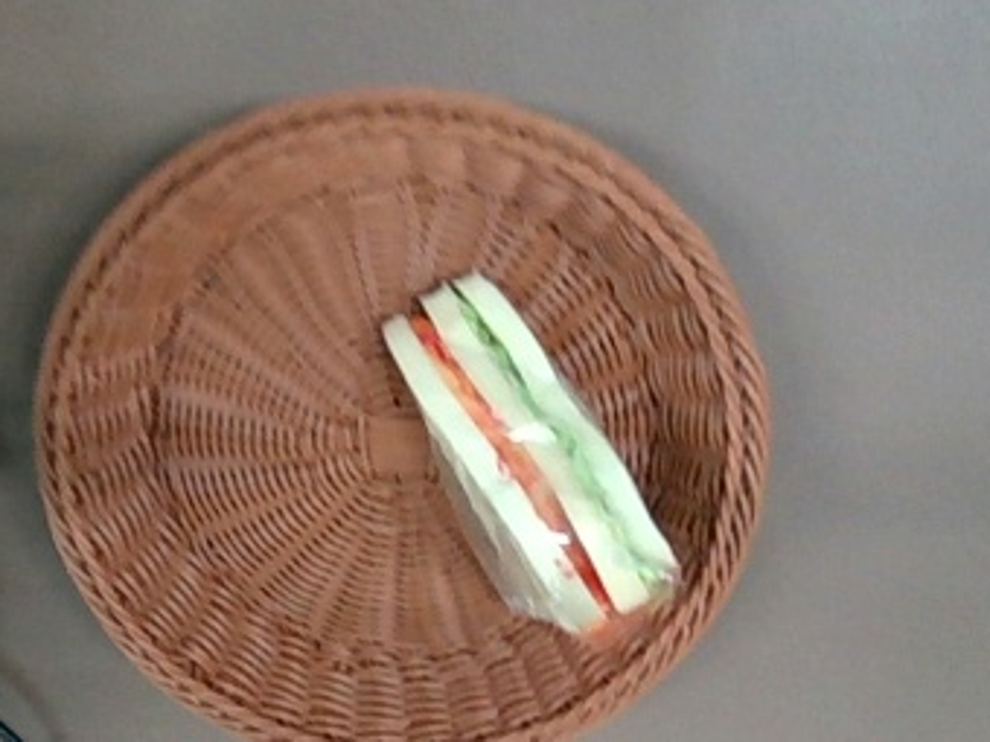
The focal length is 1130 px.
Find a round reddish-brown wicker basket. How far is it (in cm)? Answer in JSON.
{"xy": [216, 455], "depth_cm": 49.7}
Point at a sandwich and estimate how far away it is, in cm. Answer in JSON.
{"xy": [534, 455], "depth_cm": 41.0}
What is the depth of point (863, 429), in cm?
48.9
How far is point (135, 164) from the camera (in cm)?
46.1
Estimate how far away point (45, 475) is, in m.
0.46
